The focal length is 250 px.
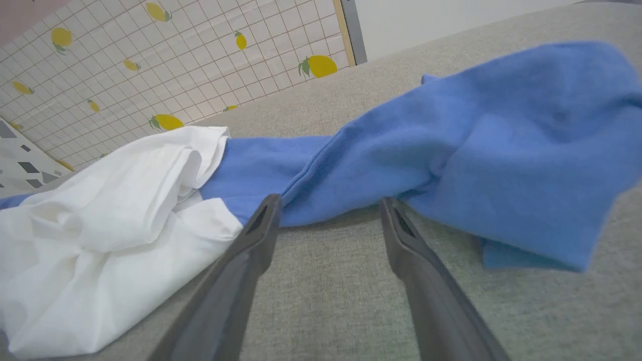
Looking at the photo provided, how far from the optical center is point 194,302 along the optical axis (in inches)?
2.38

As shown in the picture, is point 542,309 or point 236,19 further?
point 236,19

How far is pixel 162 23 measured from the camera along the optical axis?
2.202ft

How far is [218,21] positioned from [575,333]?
857 millimetres

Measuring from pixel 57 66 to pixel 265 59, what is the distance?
25.79 inches

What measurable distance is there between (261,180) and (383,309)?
0.365ft

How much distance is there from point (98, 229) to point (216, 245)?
6.8 cm

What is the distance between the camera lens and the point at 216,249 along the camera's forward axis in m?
0.144

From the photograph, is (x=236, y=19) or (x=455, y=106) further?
(x=236, y=19)

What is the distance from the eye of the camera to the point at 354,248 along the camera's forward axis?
121 millimetres

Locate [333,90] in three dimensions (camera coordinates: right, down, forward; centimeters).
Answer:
(1.3, -9.4, 26.0)

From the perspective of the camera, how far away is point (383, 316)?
3.87 inches

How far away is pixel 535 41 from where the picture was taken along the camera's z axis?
0.222 metres

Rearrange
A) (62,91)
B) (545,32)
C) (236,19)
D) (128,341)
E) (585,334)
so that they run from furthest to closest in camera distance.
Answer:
1. (62,91)
2. (236,19)
3. (545,32)
4. (128,341)
5. (585,334)

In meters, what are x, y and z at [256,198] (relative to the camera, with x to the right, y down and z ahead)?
(-0.042, 0.013, 0.161)

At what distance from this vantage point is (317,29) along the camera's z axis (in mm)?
696

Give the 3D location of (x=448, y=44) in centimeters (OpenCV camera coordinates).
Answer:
(13.7, -14.6, 26.5)

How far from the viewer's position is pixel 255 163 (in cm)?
18.1

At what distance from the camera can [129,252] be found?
0.482 feet

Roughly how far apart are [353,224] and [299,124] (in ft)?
0.410

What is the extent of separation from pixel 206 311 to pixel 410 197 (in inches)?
3.72

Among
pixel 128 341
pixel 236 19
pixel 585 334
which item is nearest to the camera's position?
pixel 585 334

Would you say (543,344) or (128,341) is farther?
(128,341)
